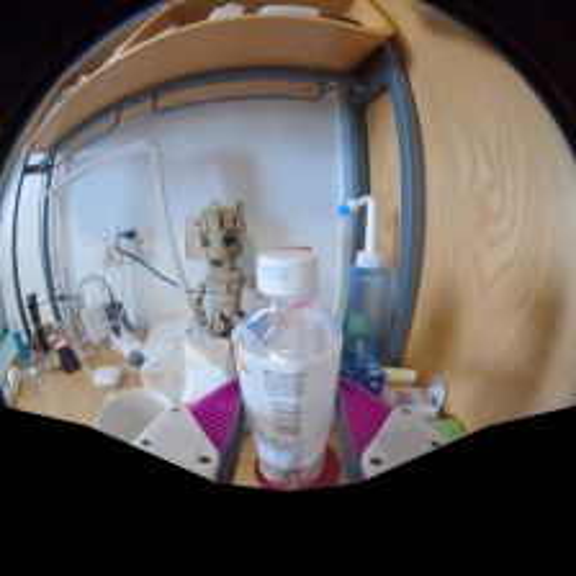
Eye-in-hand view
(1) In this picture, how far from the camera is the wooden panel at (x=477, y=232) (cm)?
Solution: Roughly 16 cm.
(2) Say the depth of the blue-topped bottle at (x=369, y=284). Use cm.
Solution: The depth is 29 cm.
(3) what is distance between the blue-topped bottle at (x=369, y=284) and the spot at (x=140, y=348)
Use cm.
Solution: The distance is about 39 cm.
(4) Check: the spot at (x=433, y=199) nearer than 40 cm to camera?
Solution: yes
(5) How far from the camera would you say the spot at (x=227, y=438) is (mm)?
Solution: Close to 76 mm.
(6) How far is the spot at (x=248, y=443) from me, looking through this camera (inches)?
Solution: Somewhere near 8 in.
